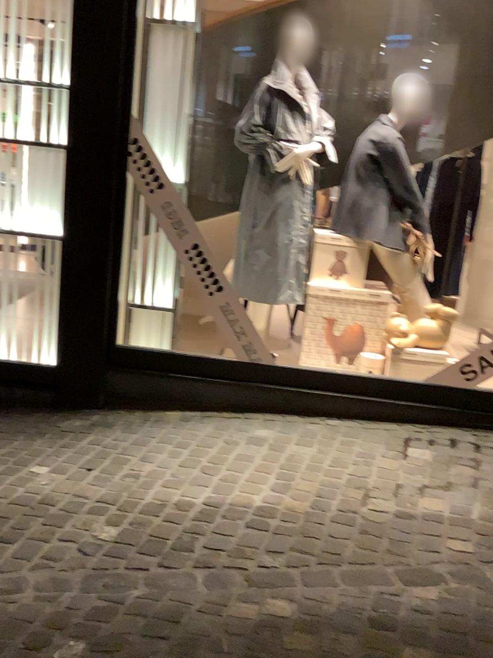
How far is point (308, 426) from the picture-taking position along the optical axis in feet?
12.7

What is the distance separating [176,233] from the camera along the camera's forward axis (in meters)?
3.97

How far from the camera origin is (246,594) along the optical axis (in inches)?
95.9

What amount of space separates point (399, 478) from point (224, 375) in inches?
46.5

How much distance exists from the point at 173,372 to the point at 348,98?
6.30 feet

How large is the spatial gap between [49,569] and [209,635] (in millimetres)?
660

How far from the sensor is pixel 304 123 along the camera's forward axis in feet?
14.1

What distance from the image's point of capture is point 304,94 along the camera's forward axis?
4287mm

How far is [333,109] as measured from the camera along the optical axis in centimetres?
459

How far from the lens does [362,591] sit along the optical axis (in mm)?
2473

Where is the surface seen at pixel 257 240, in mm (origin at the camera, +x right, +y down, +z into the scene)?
(58, -485, 4278)

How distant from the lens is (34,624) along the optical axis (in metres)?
2.25

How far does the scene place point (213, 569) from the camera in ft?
8.50

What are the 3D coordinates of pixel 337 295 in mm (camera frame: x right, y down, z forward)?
(510, -189, 4388)

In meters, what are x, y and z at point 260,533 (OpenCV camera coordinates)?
(0.05, 0.75, 2.85)

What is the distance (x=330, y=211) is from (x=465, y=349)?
3.57 ft

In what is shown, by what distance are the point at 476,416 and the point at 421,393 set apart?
0.29 m
